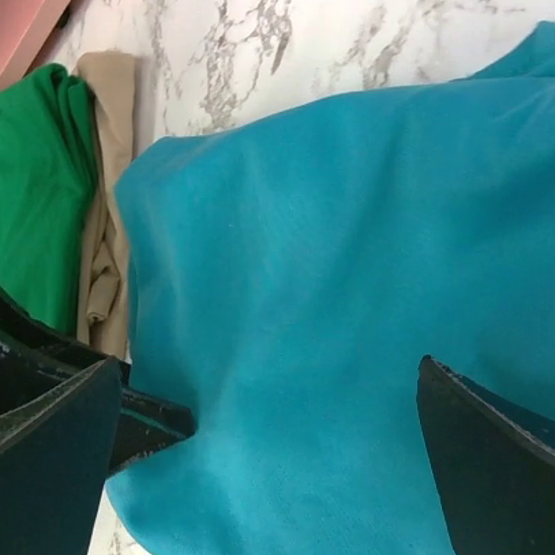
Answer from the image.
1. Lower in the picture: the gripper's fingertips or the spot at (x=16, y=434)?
In the picture, the spot at (x=16, y=434) appears lower than the gripper's fingertips.
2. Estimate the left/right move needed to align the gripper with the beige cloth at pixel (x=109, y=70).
For the fingers to line up with the beige cloth at pixel (x=109, y=70), the hand should shift 9.6 centimeters left.
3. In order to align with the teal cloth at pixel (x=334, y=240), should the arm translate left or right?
In this image, the teal cloth at pixel (x=334, y=240) sits on the gripper's right.
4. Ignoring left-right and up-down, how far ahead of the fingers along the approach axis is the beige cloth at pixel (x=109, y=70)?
The approach-axis offset between the TCP and the beige cloth at pixel (x=109, y=70) is 23.0 centimeters.
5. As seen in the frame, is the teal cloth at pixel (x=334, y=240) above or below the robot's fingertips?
In the frame, the teal cloth at pixel (x=334, y=240) is above the robot's fingertips.
